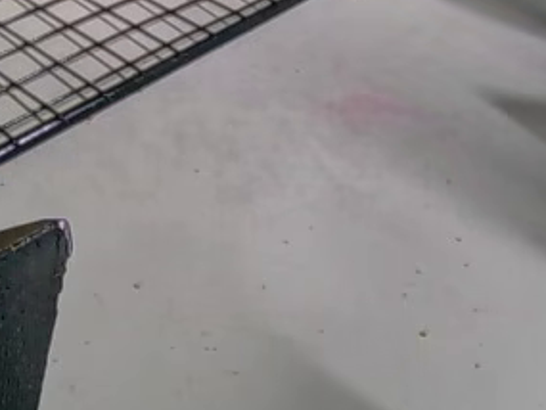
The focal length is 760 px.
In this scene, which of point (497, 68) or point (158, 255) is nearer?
point (158, 255)

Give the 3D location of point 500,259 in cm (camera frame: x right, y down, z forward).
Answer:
(4.7, 1.1, 15.6)

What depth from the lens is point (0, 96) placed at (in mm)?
177

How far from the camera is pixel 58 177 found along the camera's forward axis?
16.0 cm

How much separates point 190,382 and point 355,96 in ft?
0.295

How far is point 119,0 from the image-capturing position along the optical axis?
209 millimetres

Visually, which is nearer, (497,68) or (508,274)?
(508,274)

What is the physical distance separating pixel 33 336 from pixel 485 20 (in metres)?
0.174

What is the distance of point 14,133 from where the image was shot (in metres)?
0.169

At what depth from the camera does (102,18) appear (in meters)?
0.204

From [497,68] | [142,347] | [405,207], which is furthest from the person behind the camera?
[497,68]

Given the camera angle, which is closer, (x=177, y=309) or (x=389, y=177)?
(x=177, y=309)

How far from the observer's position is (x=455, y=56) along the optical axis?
0.206 m

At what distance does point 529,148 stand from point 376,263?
5.6 centimetres

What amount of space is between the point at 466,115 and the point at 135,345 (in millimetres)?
102

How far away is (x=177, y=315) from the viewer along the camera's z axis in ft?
0.454

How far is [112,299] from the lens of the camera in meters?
0.139

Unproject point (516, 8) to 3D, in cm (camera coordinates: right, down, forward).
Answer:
(7.3, -5.9, 22.7)

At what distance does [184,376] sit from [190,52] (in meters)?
0.096

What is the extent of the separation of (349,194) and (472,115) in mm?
45

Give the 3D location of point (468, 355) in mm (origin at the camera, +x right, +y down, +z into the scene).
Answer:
(36, 27, 139)

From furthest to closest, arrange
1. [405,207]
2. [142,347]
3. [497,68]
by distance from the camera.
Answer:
[497,68]
[405,207]
[142,347]

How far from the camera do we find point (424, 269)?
0.499 ft
